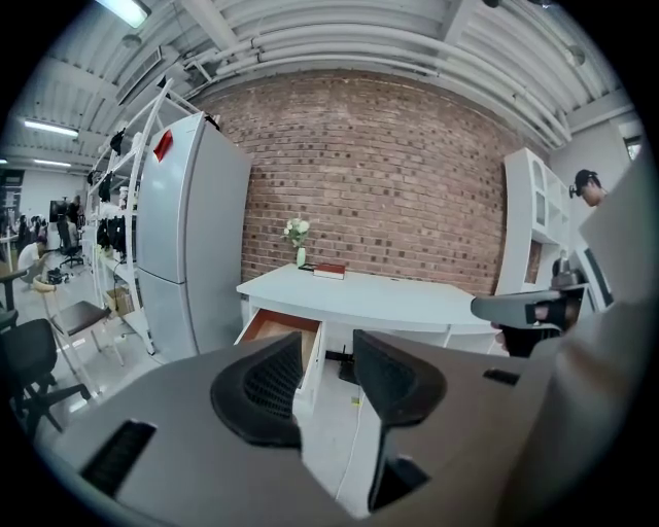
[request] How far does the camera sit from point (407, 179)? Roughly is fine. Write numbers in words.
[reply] nine hundred forty-five millimetres
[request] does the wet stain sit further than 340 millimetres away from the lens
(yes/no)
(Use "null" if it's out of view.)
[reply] null
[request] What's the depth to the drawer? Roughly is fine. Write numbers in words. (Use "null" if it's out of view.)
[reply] six hundred sixty-three millimetres
